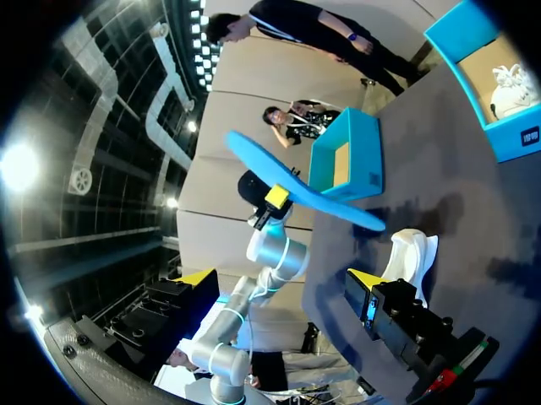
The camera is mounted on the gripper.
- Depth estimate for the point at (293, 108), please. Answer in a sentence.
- It's about 4.9 feet away.
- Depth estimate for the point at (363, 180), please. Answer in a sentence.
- It's about 1.7 feet away.
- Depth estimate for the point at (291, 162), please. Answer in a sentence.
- It's about 6.6 feet away.
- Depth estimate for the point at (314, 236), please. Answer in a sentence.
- It's about 3.4 feet away.
